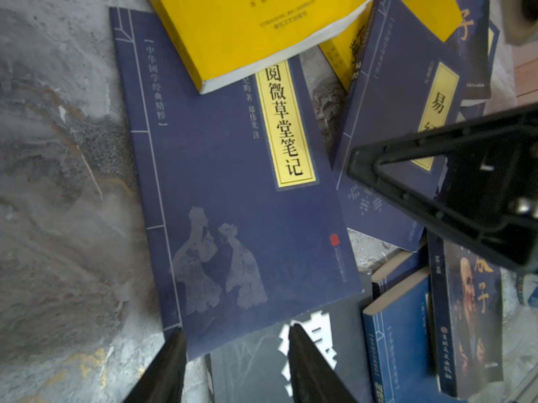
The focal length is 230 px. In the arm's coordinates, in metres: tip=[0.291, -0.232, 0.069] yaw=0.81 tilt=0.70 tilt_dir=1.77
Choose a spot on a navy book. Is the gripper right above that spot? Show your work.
Navy book: at (253, 259)
Going straight down, the gripper lands at: (209, 306)
Error right in the image ≈ 0.028 m
Error up in the image ≈ 0.023 m
Image right, in the arm's axes = (cos(yaw), sin(yaw)) = (cos(0.81), sin(0.81)) = (0.689, 0.724)
Image up, in the arm's axes = (-sin(yaw), cos(yaw)) = (-0.724, 0.689)
Move = error right × image right + error up × image up = 0.028 × (0.689, 0.724) + 0.023 × (-0.724, 0.689) = (0.003, 0.036) m
Goal = tip + move = (0.291, -0.232) + (0.003, 0.036) = (0.294, -0.196) m
Length of the move = √(0.003² + 0.036²) = 0.036 m
Lined up (within 0.02 m)? 0.036 ≥ 0.02, so no
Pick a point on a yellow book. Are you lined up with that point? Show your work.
Yellow book: at (230, 37)
Going straight down, the gripper lands at: (209, 306)
Error right in the image ≈ 0.009 m
Error up in the image ≈ 0.151 m
Image right, in the arm's axes = (cos(yaw), sin(yaw)) = (cos(0.81), sin(0.81)) = (0.689, 0.724)
Image up, in the arm's axes = (-sin(yaw), cos(yaw)) = (-0.724, 0.689)
Move = error right × image right + error up × image up = 0.009 × (0.689, 0.724) + 0.151 × (-0.724, 0.689) = (-0.103, 0.111) m
Goal = tip + move = (0.291, -0.232) + (-0.103, 0.111) = (0.188, -0.121) m
Length of the move = √((-0.103)² + 0.111²) = 0.151 m
Lined up (within 0.02 m)? 0.151 ≥ 0.02, so no
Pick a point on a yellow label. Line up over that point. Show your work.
Yellow label: at (286, 136)
Going straight down, the gripper lands at: (209, 306)
Error right in the image ≈ 0.057 m
Error up in the image ≈ 0.103 m
Image right, in the arm's axes = (cos(yaw), sin(yaw)) = (cos(0.81), sin(0.81)) = (0.689, 0.724)
Image up, in the arm's axes = (-sin(yaw), cos(yaw)) = (-0.724, 0.689)
Move = error right × image right + error up × image up = 0.057 × (0.689, 0.724) + 0.103 × (-0.724, 0.689) = (-0.035, 0.112) m
Goal = tip + move = (0.291, -0.232) + (-0.035, 0.112) = (0.256, -0.120) m
Length of the move = √((-0.035)² + 0.112²) = 0.117 m
Lined up to begin with (within 0.02 m)? 0.117 ≥ 0.02, so no
